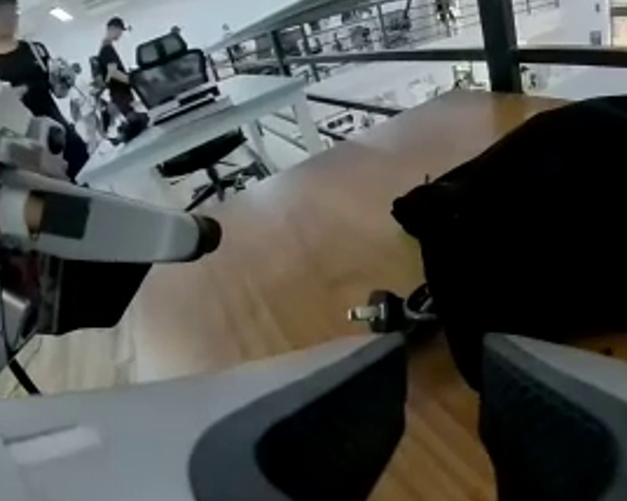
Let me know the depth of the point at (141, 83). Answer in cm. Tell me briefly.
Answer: The distance between the lens and the point at (141, 83) is 247.2 centimetres.
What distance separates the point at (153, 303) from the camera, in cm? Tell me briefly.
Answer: The point at (153, 303) sits 41.8 centimetres from the camera.
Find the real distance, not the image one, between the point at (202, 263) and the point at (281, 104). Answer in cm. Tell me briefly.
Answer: Taking depth into account, the point at (202, 263) and the point at (281, 104) are 101.1 centimetres apart.
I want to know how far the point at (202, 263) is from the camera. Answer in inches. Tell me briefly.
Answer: In this image, the depth of the point at (202, 263) is roughly 17.4 inches.
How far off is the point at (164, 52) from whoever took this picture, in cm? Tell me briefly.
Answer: From the viewpoint of this photo, the point at (164, 52) is 241.9 centimetres away.
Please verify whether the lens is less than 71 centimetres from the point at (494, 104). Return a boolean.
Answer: true
